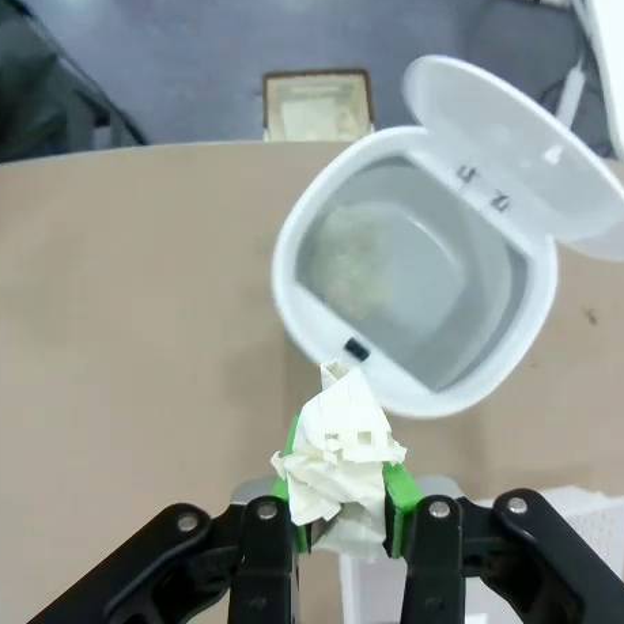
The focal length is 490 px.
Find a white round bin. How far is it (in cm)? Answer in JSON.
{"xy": [405, 230], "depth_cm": 32.8}
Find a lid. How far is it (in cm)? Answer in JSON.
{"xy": [453, 97], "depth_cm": 16.6}
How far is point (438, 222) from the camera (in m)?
0.315
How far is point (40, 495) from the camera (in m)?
0.330
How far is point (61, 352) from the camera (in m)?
0.339
